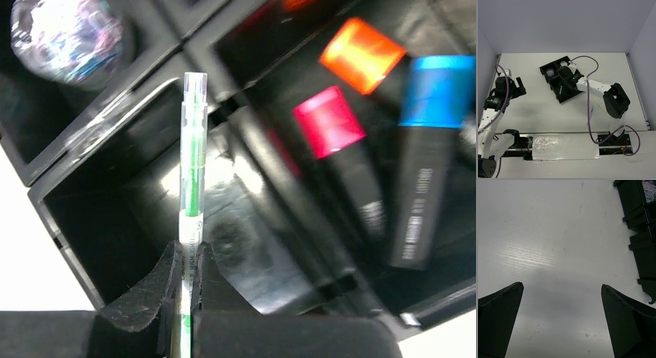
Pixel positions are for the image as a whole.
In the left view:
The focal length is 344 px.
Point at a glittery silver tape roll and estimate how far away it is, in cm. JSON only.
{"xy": [66, 35], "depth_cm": 20.7}
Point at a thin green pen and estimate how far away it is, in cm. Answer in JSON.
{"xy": [194, 166], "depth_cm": 13.3}
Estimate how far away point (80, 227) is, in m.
0.201
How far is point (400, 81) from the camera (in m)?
0.175
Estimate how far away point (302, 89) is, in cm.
20.7
